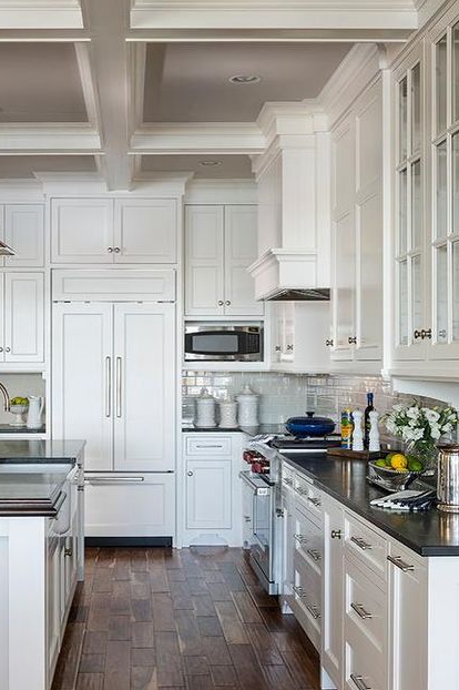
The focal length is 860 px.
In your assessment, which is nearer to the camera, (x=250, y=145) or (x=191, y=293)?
(x=250, y=145)

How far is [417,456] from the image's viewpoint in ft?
12.1

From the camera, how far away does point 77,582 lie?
535cm

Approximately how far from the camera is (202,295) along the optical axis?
6746 mm

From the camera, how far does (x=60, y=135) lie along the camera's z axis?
519cm

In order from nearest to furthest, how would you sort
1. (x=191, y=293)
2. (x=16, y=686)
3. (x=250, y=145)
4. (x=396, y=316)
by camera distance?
(x=16, y=686)
(x=396, y=316)
(x=250, y=145)
(x=191, y=293)

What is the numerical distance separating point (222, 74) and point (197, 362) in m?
2.88

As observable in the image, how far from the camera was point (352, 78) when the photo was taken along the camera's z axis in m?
4.09

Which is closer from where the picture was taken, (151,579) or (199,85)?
(199,85)

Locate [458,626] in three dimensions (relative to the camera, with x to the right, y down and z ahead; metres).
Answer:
(0.62, 0.76, 2.32)

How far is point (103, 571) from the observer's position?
18.9 ft

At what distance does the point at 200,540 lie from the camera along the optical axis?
6541 millimetres

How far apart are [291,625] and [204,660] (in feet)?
2.29

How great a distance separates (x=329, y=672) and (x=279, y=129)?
2849 mm

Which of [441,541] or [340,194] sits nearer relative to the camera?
[441,541]

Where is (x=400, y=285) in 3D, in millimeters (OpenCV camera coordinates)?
(701, -243, 3542)

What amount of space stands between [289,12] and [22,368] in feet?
13.3

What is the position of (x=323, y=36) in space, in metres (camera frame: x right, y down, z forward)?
(0.37, -1.21, 3.40)

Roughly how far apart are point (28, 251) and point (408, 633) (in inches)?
193

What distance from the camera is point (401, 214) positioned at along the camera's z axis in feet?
11.5

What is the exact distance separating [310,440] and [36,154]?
8.00 feet

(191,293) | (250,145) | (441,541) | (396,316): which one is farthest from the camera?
(191,293)

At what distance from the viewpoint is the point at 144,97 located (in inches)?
179
